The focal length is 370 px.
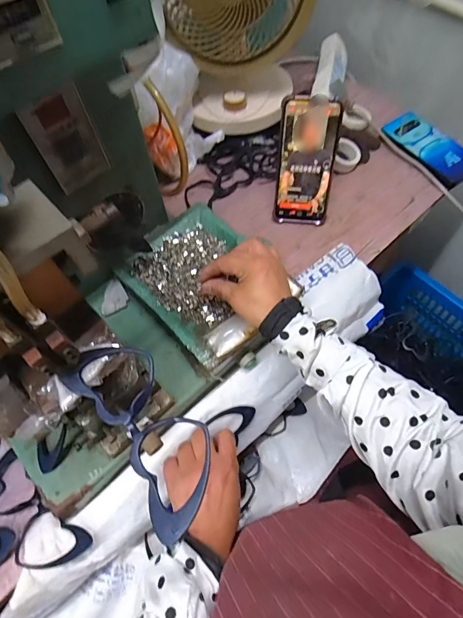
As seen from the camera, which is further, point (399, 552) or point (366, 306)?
point (366, 306)

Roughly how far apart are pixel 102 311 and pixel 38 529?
0.24m

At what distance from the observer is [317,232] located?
0.57 m

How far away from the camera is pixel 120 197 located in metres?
0.41

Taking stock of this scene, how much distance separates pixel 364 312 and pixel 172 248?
285 mm

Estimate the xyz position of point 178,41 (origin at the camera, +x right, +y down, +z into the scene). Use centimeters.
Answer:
(-7.4, -37.4, 52.4)

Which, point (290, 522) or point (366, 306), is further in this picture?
point (366, 306)

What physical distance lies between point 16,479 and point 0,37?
0.43 meters

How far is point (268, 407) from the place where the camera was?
0.48 meters

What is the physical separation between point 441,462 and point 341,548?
119mm

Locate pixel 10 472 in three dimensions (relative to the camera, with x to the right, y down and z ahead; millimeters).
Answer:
(-258, 190, 437)

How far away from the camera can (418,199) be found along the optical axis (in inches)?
23.26

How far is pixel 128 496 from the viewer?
41.8 cm

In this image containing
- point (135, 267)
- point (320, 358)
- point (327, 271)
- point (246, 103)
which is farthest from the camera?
point (246, 103)

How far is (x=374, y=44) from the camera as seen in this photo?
0.85 m

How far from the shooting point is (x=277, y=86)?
2.118ft

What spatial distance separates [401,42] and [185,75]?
565 mm

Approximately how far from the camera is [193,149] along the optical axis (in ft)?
2.08

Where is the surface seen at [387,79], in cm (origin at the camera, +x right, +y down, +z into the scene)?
(36.7, -54.1, 88.0)

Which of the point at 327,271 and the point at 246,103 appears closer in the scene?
the point at 327,271

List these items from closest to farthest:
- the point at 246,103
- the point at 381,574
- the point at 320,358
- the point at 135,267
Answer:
the point at 381,574
the point at 320,358
the point at 135,267
the point at 246,103

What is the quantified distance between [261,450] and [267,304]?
26.4 centimetres

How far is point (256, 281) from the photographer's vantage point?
384 millimetres
